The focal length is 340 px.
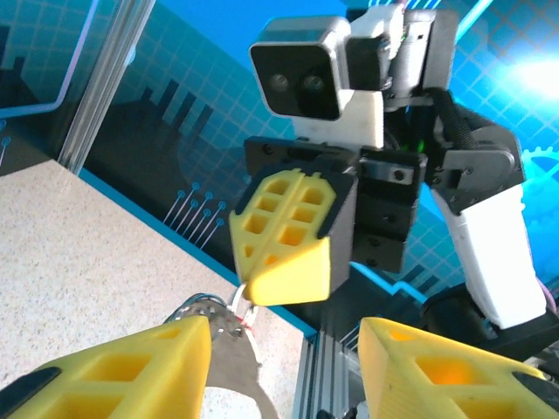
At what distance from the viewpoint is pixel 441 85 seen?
0.751ft

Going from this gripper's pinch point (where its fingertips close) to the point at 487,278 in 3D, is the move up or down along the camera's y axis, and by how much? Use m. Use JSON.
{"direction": "down", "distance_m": 0.032}

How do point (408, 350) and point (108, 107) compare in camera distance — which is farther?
point (108, 107)

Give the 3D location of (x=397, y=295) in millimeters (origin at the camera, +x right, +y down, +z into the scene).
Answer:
(276, 202, 791)

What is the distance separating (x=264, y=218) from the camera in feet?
0.519

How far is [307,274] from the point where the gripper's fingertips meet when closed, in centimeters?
5.3

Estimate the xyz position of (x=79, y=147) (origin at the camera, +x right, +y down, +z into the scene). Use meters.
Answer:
(-0.451, -0.137, 0.759)

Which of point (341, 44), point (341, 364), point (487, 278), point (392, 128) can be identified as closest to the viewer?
point (341, 44)

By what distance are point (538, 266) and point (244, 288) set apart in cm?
79.8

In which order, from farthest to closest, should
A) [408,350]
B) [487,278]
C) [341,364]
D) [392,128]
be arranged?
[341,364] > [487,278] > [392,128] > [408,350]

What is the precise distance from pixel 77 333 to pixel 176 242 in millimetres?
321

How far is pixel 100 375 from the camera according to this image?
0.066 metres

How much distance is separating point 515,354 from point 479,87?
1.487 feet

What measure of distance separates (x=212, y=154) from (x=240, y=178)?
8.0 centimetres

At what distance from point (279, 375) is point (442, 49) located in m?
0.642

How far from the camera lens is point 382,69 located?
14.7cm

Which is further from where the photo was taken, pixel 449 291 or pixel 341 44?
pixel 449 291

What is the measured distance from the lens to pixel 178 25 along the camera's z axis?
642 mm

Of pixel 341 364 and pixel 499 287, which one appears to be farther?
pixel 341 364

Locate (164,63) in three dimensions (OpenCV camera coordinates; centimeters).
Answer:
(-22.9, -29.1, 67.5)

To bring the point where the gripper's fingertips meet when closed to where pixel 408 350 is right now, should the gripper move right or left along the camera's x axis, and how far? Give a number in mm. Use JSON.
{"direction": "right", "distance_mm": 26}

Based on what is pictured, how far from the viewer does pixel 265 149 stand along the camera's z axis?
0.651ft

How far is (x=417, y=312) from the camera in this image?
800mm

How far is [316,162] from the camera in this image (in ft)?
0.566

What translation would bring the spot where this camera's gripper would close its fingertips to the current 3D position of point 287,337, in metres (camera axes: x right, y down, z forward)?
(0.018, 0.259, 0.682)

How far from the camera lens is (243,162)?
0.731 metres

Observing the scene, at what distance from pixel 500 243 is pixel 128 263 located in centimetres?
61.6
